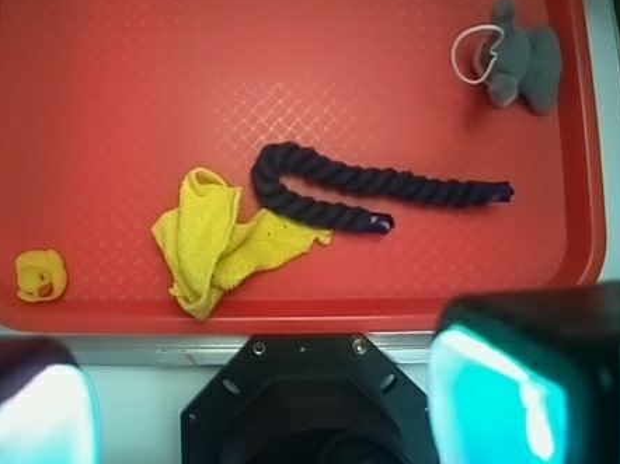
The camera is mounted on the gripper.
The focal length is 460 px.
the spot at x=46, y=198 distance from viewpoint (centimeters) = 28
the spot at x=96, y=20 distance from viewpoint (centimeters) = 28
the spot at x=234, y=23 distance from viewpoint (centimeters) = 29
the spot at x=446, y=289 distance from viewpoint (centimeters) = 30
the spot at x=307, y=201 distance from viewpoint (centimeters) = 28
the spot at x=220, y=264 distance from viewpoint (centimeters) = 27
